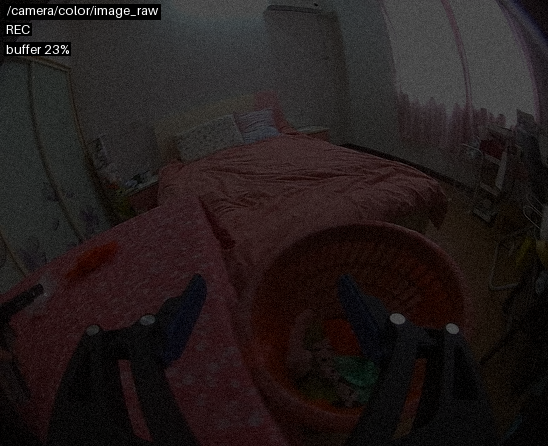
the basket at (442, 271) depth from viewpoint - 8 inches
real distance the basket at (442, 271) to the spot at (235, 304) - 11 inches
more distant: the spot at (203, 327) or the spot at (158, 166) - The spot at (158, 166)
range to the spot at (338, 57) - 88 inches
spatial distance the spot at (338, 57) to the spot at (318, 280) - 129 inches
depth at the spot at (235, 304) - 9 inches
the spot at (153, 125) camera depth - 73 inches
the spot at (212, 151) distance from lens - 78 inches
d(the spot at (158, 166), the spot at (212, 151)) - 29 inches
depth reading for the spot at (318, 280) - 14 inches
